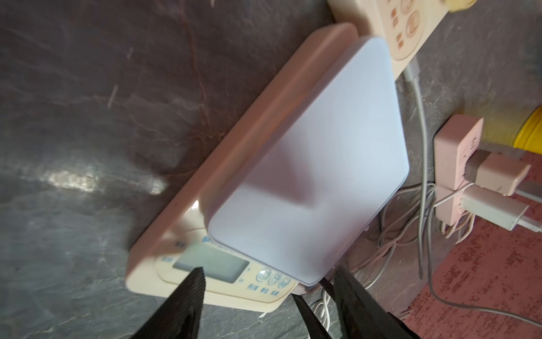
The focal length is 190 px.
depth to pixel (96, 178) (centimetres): 8.8
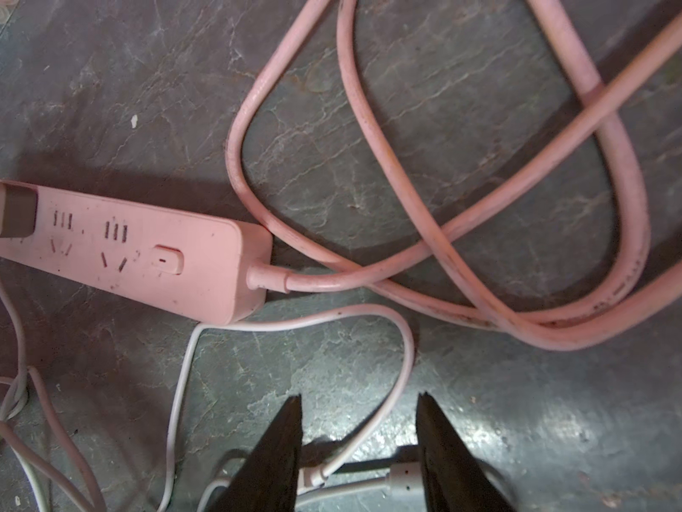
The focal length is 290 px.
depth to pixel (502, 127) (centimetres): 11.0
